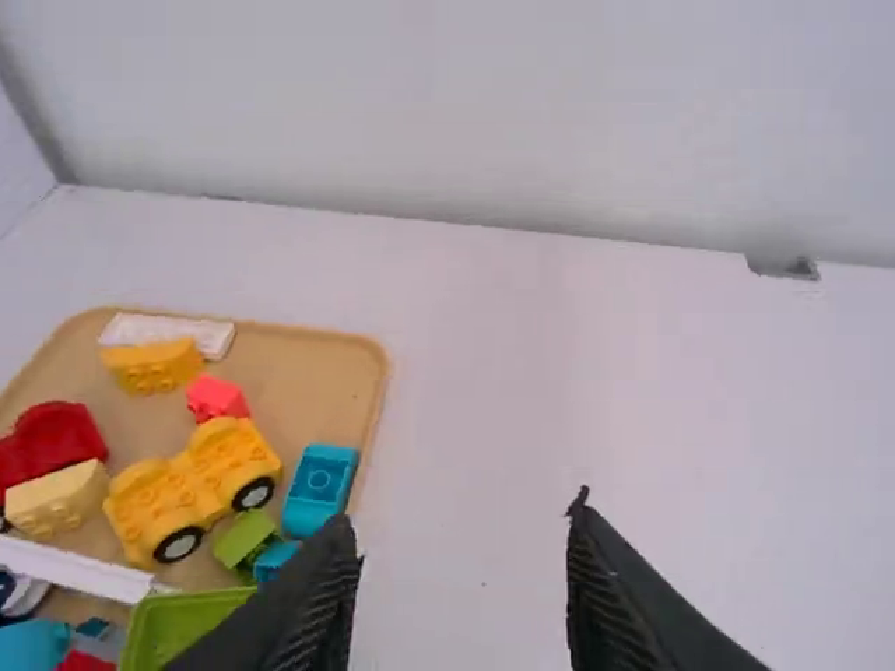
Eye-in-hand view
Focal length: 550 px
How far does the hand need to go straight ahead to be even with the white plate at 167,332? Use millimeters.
approximately 319 mm

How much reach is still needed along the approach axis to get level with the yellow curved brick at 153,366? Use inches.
approximately 10.6 in

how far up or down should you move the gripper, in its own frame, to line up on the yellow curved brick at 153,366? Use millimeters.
down: 115 mm

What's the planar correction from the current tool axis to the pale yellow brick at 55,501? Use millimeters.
left: 237 mm / down: 151 mm

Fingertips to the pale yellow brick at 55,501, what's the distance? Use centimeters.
approximately 33.0 cm

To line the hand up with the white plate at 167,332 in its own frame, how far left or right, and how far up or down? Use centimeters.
left: 23.2 cm / down: 11.0 cm

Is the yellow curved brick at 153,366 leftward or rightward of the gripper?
left

